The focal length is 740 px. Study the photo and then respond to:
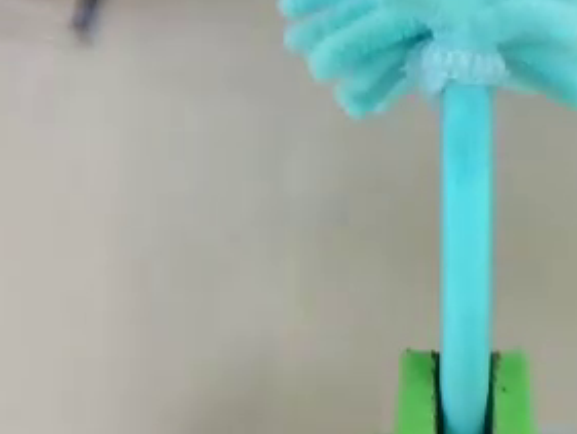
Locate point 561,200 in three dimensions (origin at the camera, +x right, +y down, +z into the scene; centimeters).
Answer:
(16.1, -0.9, 41.9)

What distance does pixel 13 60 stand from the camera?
433 millimetres

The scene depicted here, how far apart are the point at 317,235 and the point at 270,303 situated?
51 mm

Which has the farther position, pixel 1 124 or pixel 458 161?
pixel 1 124

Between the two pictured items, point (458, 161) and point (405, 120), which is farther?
point (405, 120)

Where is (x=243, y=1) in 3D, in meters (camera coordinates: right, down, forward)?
(-0.028, -0.123, 0.415)

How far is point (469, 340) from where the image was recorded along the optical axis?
0.416 ft

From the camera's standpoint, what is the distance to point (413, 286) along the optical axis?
43.5 centimetres

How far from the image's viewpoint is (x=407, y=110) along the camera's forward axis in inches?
16.46

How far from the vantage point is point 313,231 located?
434mm

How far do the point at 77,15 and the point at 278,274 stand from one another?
7.74 inches

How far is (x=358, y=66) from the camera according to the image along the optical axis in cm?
13.3

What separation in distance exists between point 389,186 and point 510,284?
0.312ft

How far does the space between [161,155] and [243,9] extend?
0.319 feet

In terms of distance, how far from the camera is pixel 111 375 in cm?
46.1

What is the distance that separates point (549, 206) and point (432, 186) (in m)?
0.07

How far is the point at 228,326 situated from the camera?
44.9cm

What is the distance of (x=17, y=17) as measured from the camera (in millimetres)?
428

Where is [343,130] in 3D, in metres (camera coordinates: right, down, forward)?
(0.031, -0.049, 0.423)

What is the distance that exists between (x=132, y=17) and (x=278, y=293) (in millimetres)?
184
